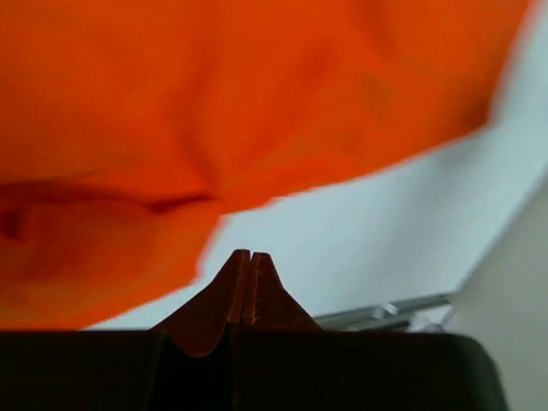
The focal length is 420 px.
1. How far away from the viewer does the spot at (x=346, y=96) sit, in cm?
28.6 cm
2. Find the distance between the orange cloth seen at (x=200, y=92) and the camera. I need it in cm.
21.2 cm
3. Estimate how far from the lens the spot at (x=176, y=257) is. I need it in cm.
25.6 cm
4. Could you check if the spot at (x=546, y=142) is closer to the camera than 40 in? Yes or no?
Yes
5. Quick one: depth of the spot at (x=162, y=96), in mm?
199 mm
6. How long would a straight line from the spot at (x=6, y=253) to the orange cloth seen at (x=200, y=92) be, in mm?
118 mm
